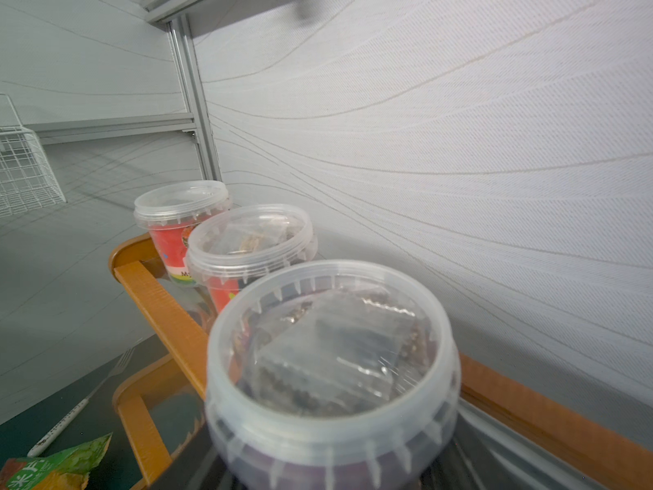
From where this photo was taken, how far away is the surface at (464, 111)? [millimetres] 306 millimeters.
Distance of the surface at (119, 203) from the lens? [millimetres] 537 millimeters.
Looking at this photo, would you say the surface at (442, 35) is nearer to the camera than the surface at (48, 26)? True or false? True.
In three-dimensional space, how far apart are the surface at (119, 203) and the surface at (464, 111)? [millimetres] 608 millimeters.
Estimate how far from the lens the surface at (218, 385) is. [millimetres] 68 millimeters.
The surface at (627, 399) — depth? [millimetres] 293 millimeters.
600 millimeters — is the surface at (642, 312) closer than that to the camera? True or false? True.
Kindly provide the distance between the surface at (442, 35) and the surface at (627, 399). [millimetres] 418 millimeters.
